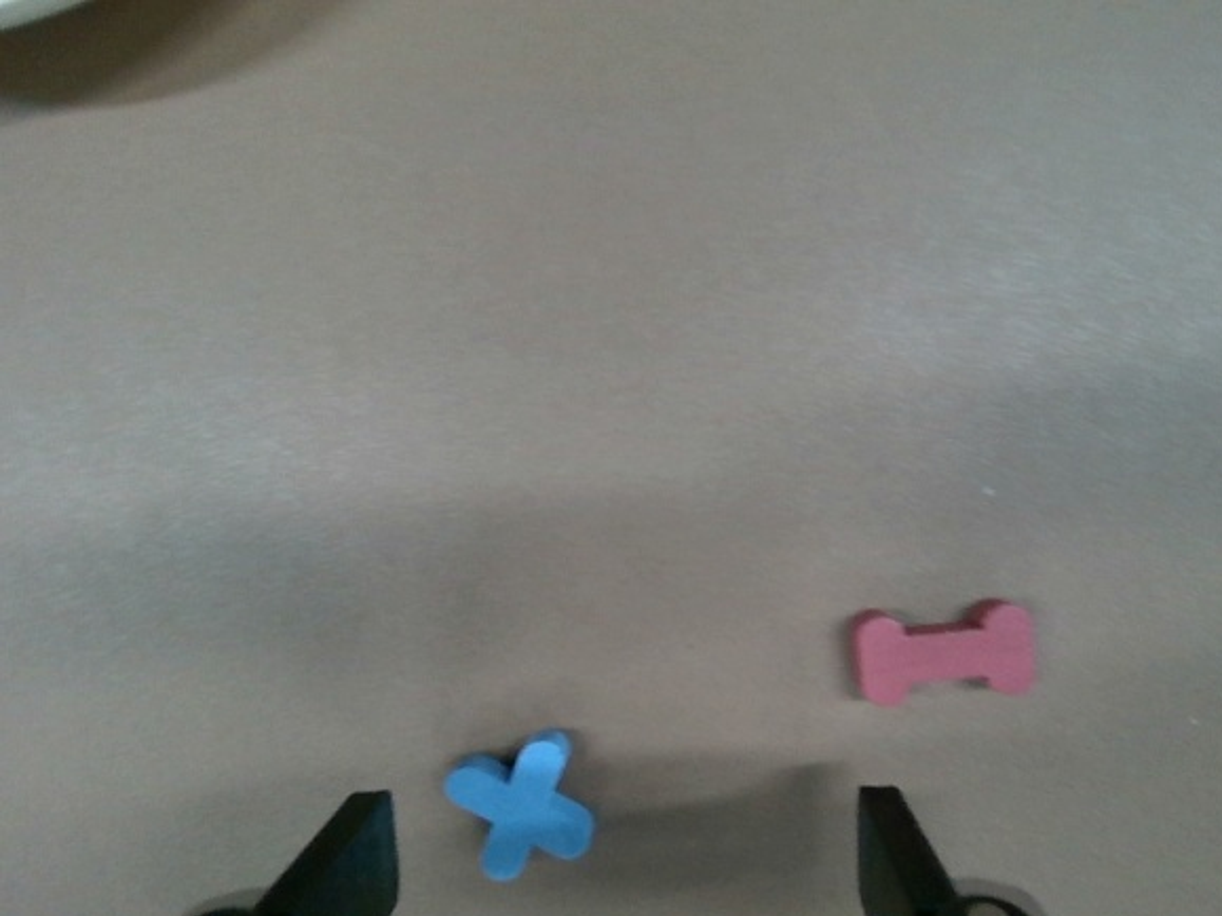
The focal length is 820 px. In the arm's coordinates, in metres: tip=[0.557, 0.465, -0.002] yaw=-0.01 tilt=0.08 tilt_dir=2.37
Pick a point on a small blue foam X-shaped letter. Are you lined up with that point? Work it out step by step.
Small blue foam X-shaped letter: at (528, 813)
Going straight down, the gripper lands at: (626, 804)
Error right in the picture ≈ -0.019 m
Error up in the picture ≈ 0.002 m
Picture right, in the arm's axes = (cos(yaw), sin(yaw)) = (cos(-0.01), sin(-0.01)) = (1.000, -0.010)
Picture up, in the arm's axes = (-sin(yaw), cos(yaw)) = (0.010, 1.000)
Move = error right × picture right + error up × picture up = -0.019 × (1.000, -0.010) + 0.002 × (0.010, 1.000) = (-0.019, 0.002) m
New position = tip + move = (0.557, 0.465) + (-0.019, 0.002) = (0.538, 0.467) m
Length of the move = √((-0.019)² + 0.002²) = 0.019 m
Lined up (within 0.02 m)? 0.019 < 0.02, so yes
